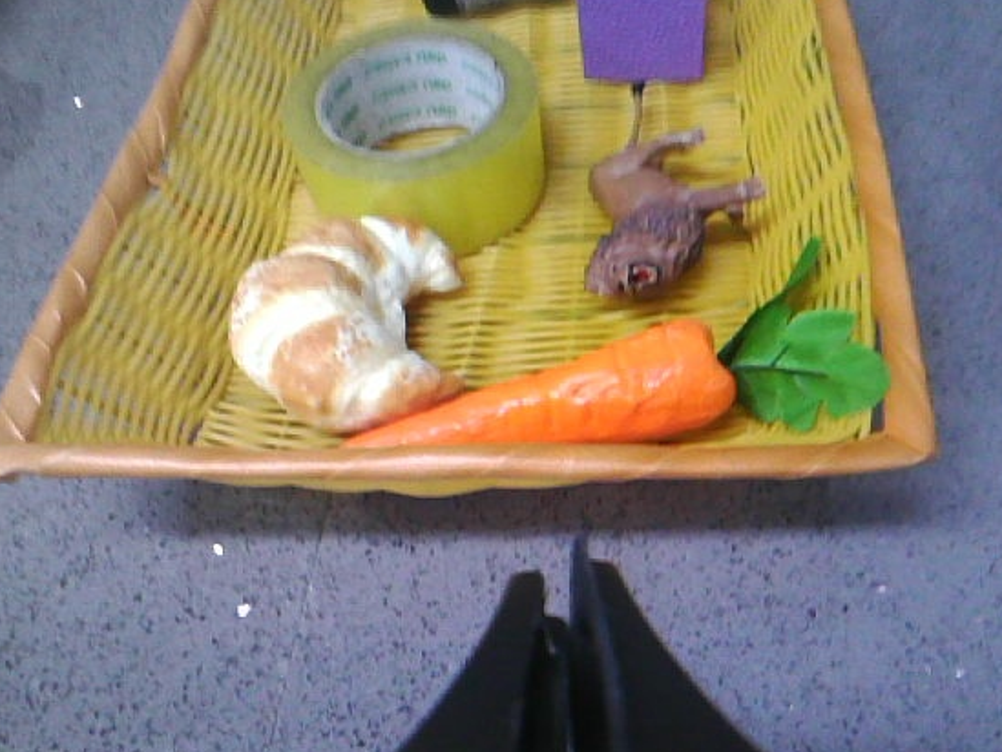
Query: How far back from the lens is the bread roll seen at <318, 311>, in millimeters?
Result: Around 314mm.
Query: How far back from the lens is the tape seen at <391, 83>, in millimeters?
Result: Around 420mm.
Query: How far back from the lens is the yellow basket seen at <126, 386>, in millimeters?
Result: Around 319mm.
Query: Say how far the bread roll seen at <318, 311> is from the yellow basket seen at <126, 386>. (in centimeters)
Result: 7.3cm
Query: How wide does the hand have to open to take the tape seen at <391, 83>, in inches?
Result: It measures about 4.0in.
